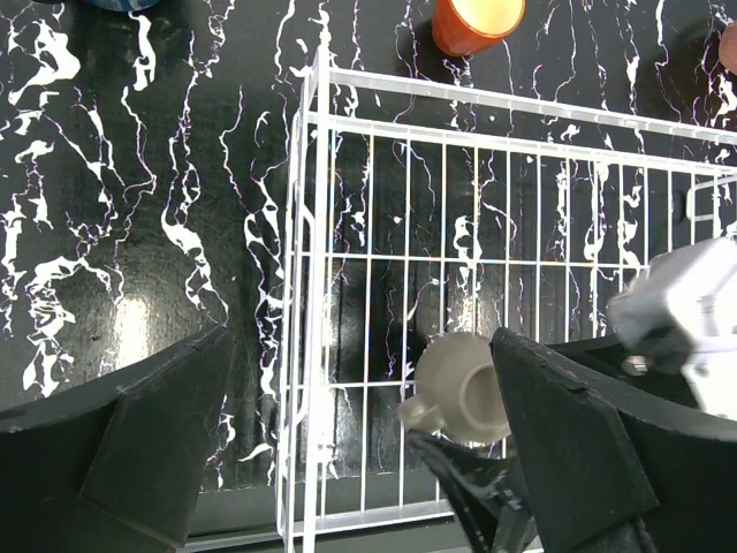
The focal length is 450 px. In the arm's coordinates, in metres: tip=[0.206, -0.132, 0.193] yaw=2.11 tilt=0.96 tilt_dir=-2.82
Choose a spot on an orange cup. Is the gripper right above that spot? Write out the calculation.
Orange cup: pixel (466, 25)
Spot straight below the gripper: (294, 322)
Gap right in the image ≈ 0.112 m
Gap up in the image ≈ 0.213 m
Image right, in the arm's axes = (cos(yaw), sin(yaw)) = (cos(2.11), sin(2.11)) = (-0.513, 0.858)
Image up, in the arm's axes = (-sin(yaw), cos(yaw)) = (-0.858, -0.513)
Move = gap right × image right + gap up × image up = 0.112 × (-0.513, 0.858) + 0.213 × (-0.858, -0.513) = (-0.240, -0.013) m
Target = tip + move = (0.206, -0.132) + (-0.240, -0.013) = (-0.034, -0.145) m
Length of the move = √((-0.240)² + (-0.013)²) = 0.240 m
Lined up (within 0.02 m)? 0.240 ≥ 0.02, so no
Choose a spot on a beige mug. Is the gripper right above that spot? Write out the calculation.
Beige mug: pixel (456, 400)
Spot straight below the gripper: (294, 322)
Gap right in the image ≈ 0.080 m
Gap up in the image ≈ -0.041 m
Image right, in the arm's axes = (cos(yaw), sin(yaw)) = (cos(2.11), sin(2.11)) = (-0.513, 0.858)
Image up, in the arm's axes = (-sin(yaw), cos(yaw)) = (-0.858, -0.513)
Move = gap right × image right + gap up × image up = 0.080 × (-0.513, 0.858) + (-0.041) × (-0.858, -0.513) = (-0.006, 0.090) m
Target = tip + move = (0.206, -0.132) + (-0.006, 0.090) = (0.200, -0.042) m
Length of the move = √((-0.006)² + 0.090²) = 0.090 m
Lined up (within 0.02 m)? 0.090 ≥ 0.02, so no
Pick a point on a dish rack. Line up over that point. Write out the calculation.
Dish rack: pixel (617, 183)
Spot straight below the gripper: (294, 322)
Gap right in the image ≈ 0.299 m
Gap up in the image ≈ 0.130 m
Image right, in the arm's axes = (cos(yaw), sin(yaw)) = (cos(2.11), sin(2.11)) = (-0.513, 0.858)
Image up, in the arm's axes = (-sin(yaw), cos(yaw)) = (-0.858, -0.513)
Move = gap right × image right + gap up × image up = 0.299 × (-0.513, 0.858) + 0.130 × (-0.858, -0.513) = (-0.265, 0.190) m
Target = tip + move = (0.206, -0.132) + (-0.265, 0.190) = (-0.059, 0.058) m
Length of the move = √((-0.265)² + 0.190²) = 0.326 m
Lined up before moving (within 0.02 m)? 0.326 ≥ 0.02, so no
